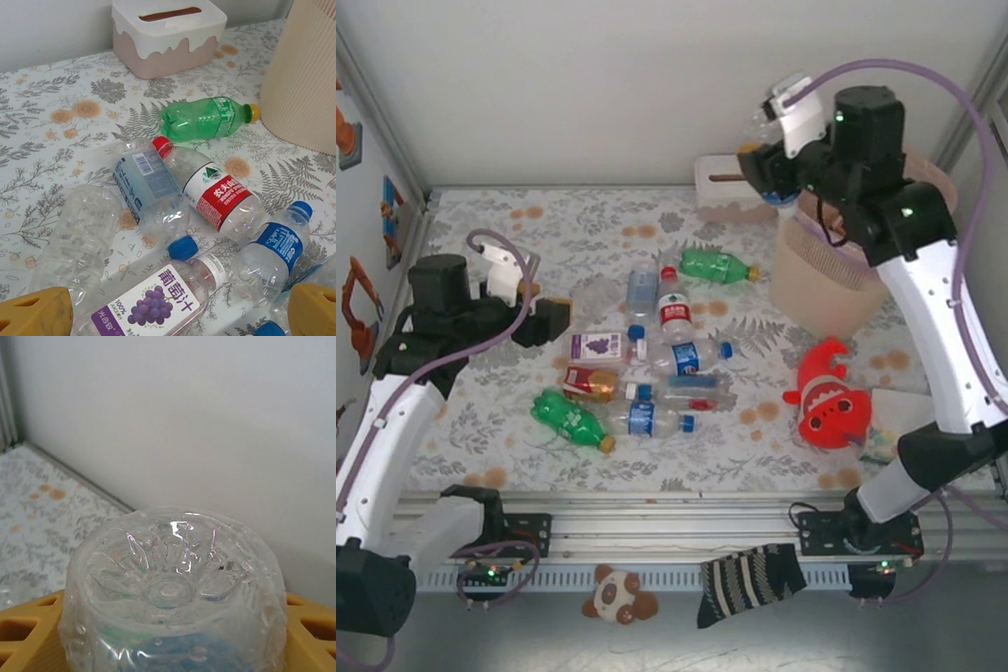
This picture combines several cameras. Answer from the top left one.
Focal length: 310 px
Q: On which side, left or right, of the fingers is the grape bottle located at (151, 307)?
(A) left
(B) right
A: (A) left
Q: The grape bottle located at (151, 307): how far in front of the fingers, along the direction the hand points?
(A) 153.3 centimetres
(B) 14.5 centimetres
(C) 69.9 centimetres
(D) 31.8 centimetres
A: (B) 14.5 centimetres
